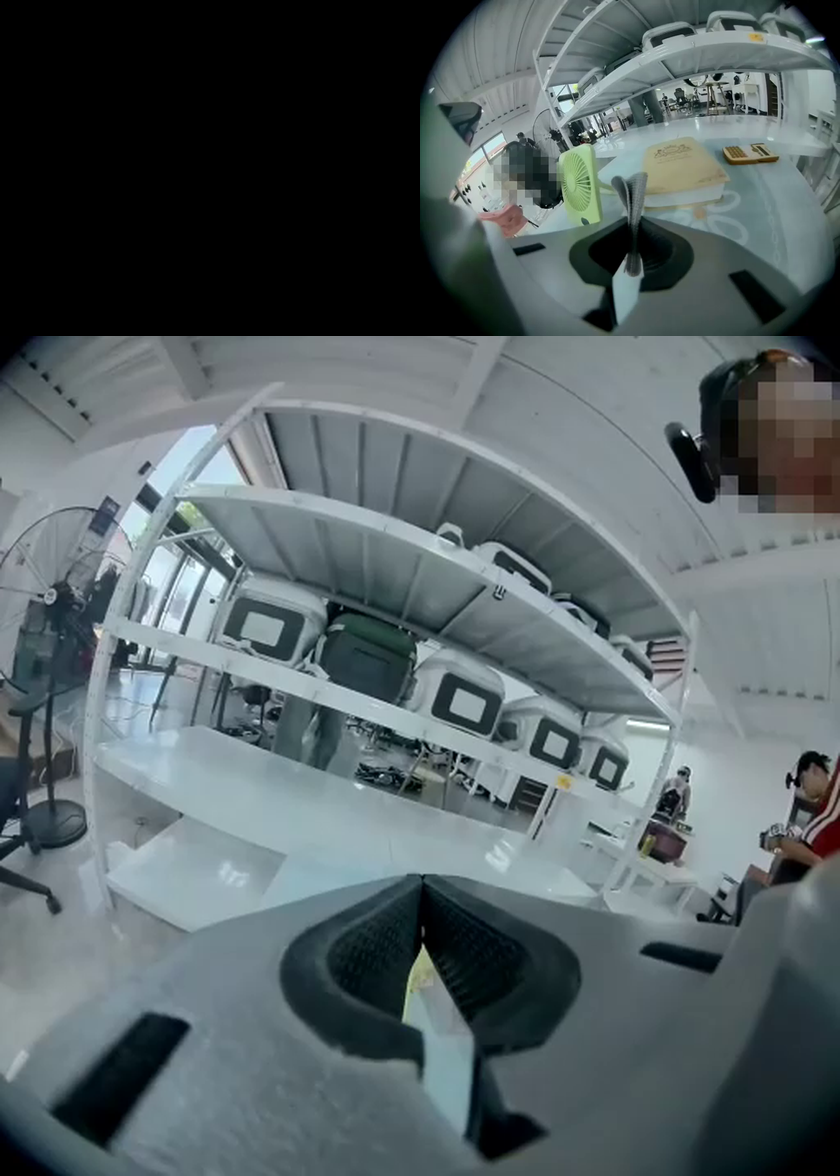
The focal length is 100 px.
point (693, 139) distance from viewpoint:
10 in.
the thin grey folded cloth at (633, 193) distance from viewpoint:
4 in.
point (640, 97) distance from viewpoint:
43 in.
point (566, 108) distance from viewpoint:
142 in.
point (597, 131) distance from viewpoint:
179 in.
